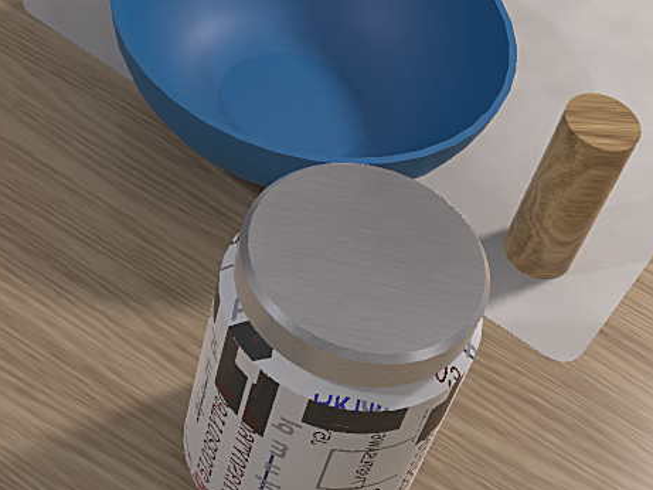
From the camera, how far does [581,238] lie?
1.690ft

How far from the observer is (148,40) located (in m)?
0.536

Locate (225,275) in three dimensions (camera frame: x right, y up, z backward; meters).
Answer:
(-0.028, -0.009, -0.386)

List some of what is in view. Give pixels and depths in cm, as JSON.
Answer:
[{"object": "cylinder", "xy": [571, 184], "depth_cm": 49.0}, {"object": "bowl", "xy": [310, 41], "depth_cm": 58.1}, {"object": "jar", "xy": [332, 353], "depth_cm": 35.5}]

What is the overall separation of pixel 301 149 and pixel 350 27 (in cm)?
7.2

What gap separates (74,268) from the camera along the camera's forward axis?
488 millimetres

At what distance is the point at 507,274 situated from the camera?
0.528m

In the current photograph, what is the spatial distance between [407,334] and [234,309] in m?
0.050

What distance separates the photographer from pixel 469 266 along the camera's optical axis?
1.251ft

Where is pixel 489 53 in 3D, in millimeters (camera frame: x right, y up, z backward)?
(65, 76, -544)

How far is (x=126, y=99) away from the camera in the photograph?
545 millimetres

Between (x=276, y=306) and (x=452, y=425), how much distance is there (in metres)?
0.140

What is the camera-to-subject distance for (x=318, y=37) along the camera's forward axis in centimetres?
58.3

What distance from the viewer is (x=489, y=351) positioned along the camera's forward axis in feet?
1.645

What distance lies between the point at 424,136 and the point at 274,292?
0.655 feet
